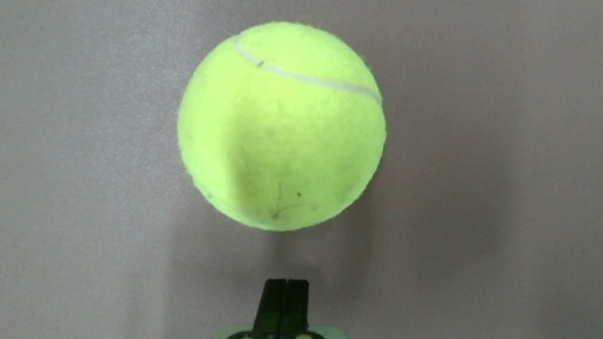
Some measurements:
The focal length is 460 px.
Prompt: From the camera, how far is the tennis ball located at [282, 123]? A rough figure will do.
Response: 13 cm

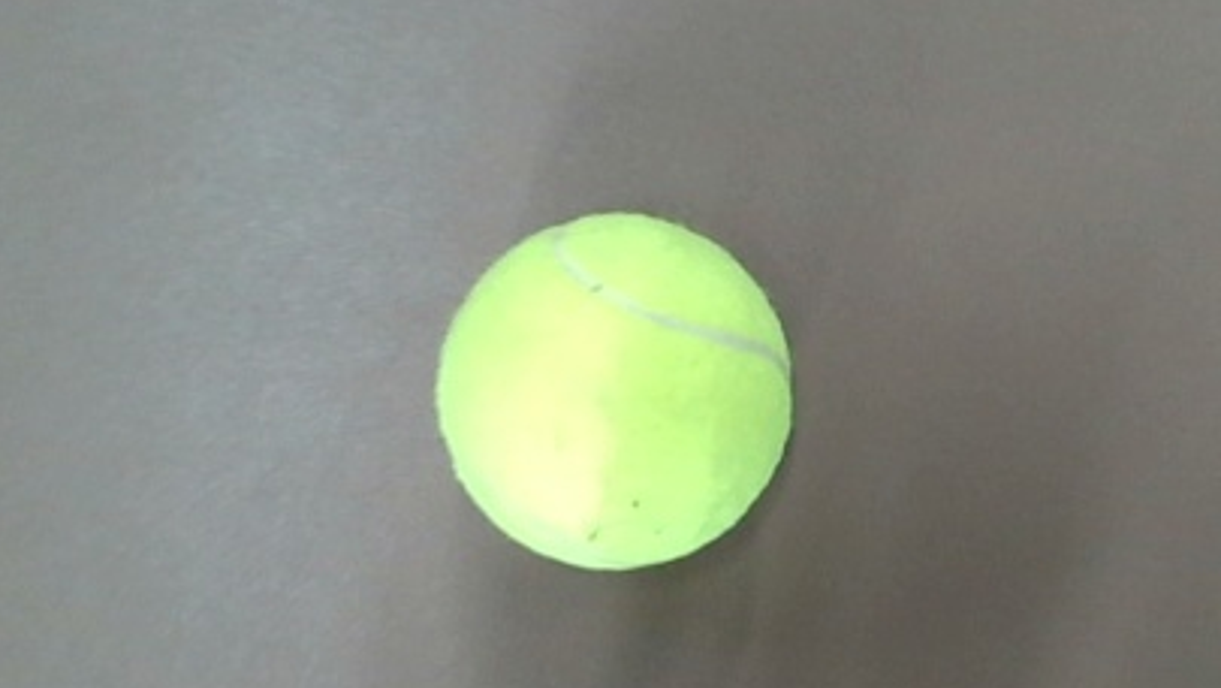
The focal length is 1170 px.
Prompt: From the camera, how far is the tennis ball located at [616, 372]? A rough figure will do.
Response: 20 cm

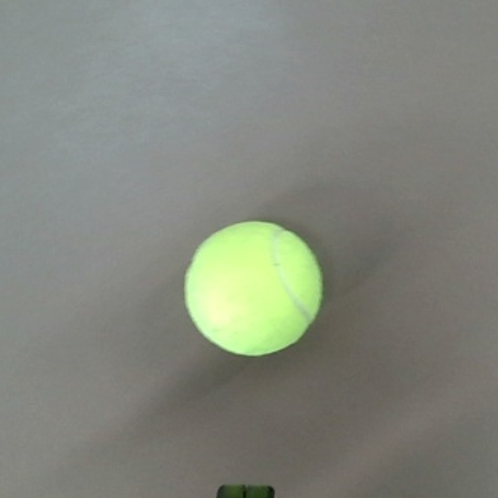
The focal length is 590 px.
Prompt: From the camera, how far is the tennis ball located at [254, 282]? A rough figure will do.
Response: 27 cm

